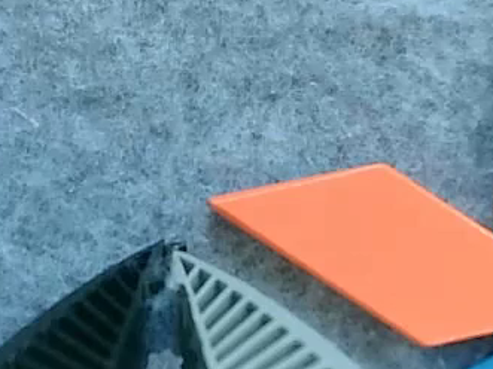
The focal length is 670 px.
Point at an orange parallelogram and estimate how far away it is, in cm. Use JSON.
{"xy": [373, 234], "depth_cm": 12.4}
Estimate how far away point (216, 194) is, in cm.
13.3
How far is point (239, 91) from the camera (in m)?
0.14
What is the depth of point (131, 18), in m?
0.14
